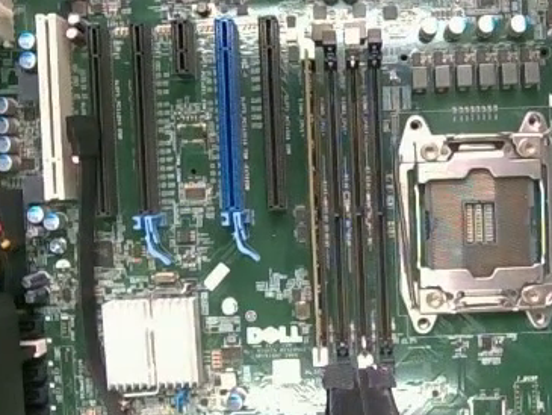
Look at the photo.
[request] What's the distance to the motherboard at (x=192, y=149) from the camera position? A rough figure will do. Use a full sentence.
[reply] The camera sees the motherboard at (x=192, y=149) at a depth of 11 inches.
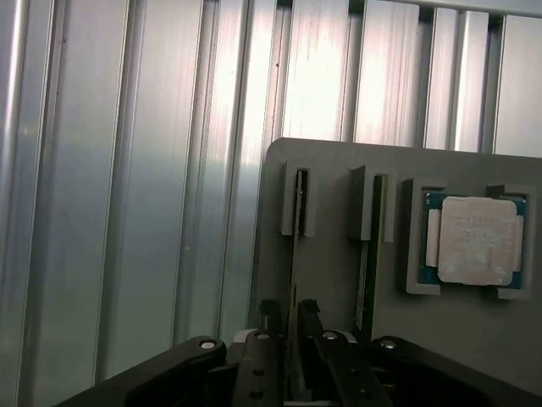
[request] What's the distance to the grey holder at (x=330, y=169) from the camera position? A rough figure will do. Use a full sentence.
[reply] The camera sees the grey holder at (x=330, y=169) at a depth of 7 inches.
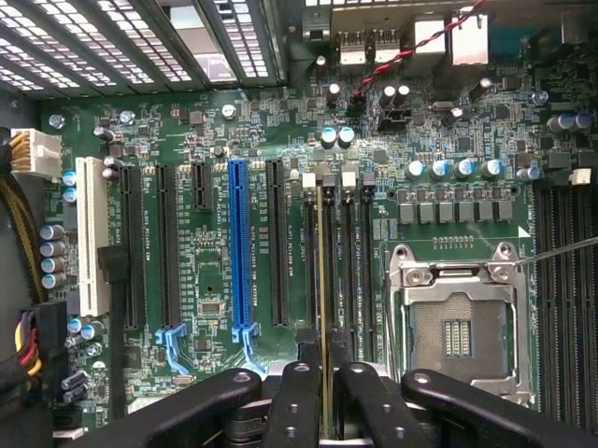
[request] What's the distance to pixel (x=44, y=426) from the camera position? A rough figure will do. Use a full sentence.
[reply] The camera sees pixel (x=44, y=426) at a depth of 7 inches.
